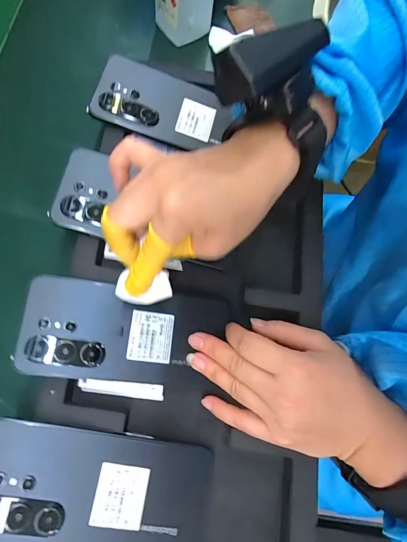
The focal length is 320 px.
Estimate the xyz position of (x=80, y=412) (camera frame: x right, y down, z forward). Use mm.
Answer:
(-96, 110, 242)

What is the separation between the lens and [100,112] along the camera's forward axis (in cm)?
30.8

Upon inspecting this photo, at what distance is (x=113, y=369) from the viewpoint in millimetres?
250

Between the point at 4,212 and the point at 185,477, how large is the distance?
294 millimetres

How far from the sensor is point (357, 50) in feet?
0.686

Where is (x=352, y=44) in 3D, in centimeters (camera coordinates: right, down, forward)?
(9.1, -14.0, 20.9)

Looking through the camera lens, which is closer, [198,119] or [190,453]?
[190,453]

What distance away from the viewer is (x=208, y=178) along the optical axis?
19.5cm

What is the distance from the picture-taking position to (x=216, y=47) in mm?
425

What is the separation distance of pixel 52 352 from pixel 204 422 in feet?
0.439

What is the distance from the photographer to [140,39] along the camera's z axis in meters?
0.399

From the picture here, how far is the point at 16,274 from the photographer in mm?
299

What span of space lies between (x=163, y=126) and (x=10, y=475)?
322mm

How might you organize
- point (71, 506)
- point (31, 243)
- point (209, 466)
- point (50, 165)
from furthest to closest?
point (50, 165), point (31, 243), point (209, 466), point (71, 506)

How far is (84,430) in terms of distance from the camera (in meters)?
0.235

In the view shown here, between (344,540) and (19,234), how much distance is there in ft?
1.852

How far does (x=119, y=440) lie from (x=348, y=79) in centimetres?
29.5

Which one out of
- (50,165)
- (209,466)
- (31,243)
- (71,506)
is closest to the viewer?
(71,506)

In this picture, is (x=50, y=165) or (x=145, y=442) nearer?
(x=145, y=442)

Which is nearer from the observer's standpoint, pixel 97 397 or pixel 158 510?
pixel 158 510

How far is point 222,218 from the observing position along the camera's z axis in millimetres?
201

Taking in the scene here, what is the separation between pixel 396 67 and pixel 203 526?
1.177 ft

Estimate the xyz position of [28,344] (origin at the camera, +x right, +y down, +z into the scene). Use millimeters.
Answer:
(-135, 56, 237)
